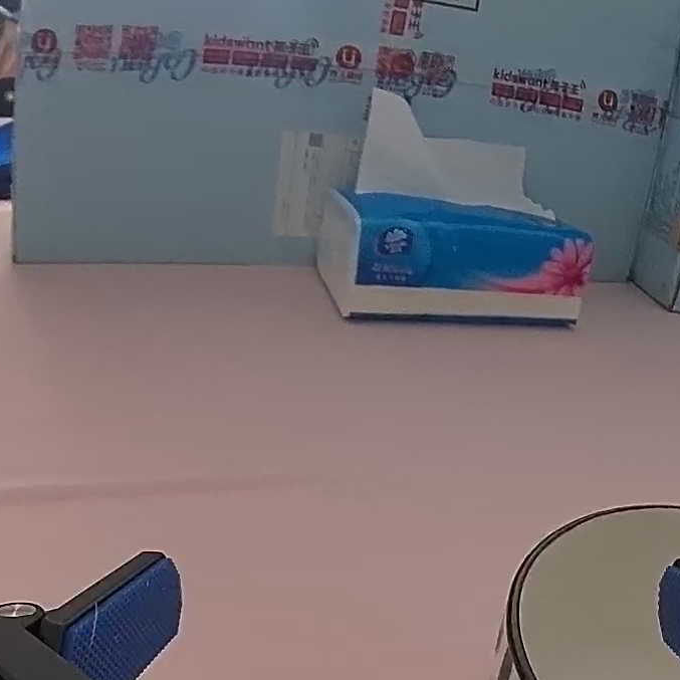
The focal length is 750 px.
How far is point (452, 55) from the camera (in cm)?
47.1
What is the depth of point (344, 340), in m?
0.405
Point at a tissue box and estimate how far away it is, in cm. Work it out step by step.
Position in the image: (390, 255)
Edge pixels: (452, 319), (456, 204)
Span in the image = sqrt((456 - 452)^2 + (319 - 204)^2) = 115 px
True span ≈ 6.9 cm
Depth = focal length * true span / span in the image = 750 * 6.9 / 115 = 45.0 cm
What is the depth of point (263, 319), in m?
0.411
